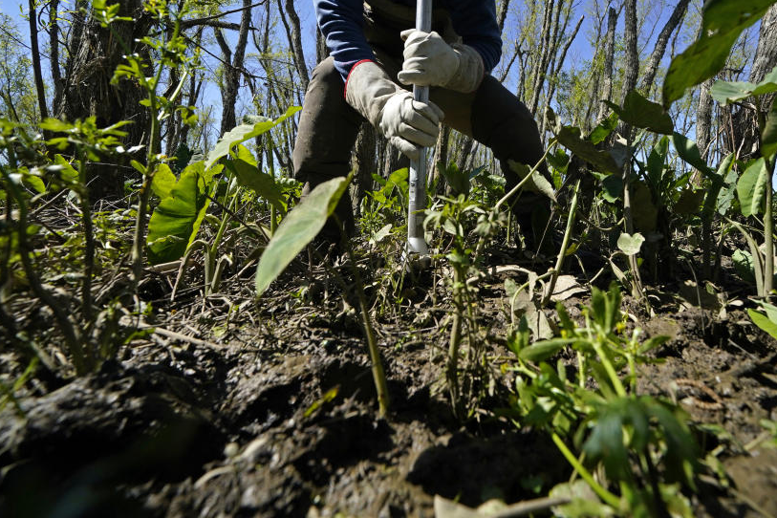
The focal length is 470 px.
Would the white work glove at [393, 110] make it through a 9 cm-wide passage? no
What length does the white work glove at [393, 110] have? I'd say 29.2 cm.
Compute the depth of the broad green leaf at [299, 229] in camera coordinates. It's 55.7 cm away.
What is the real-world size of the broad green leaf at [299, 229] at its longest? That's around 18.0 cm.
